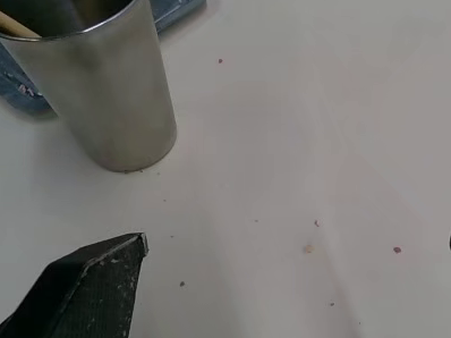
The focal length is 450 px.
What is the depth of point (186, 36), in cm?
30.1
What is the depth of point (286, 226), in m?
0.221
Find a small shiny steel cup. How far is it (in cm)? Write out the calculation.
Position in the image: (95, 66)
Opposite edges: (43, 93), (150, 9)
Span in the image = sqrt((150 - 43)**2 + (93 - 9)**2) = 136 px
Actual span ~ 6.1 cm
Distance = focal length * actual span / span in the image = 450 * 6.1 / 136 = 20.2 cm
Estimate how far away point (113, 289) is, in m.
0.084
